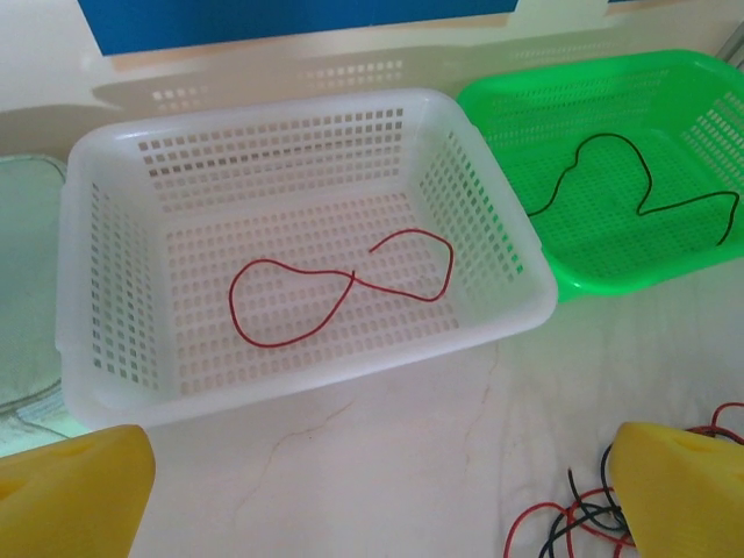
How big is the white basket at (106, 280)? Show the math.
True size ≈ 35.3 cm
Opposite edges: (57, 294), (510, 186)
Size in pixels = √((510 - 57)² + (294 - 186)²) = 466 px
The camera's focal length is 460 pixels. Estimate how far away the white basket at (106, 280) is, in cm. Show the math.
Depth = focal length × true size / size in pixels = 460 × 35.3 / 466 = 34.8 cm
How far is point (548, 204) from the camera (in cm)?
52.0
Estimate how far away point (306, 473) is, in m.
0.363
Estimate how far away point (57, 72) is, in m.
0.396
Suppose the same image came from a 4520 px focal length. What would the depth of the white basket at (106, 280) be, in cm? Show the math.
Depth = focal length × true size / size in pixels = 4520 × 35.3 / 466 = 342.4 cm
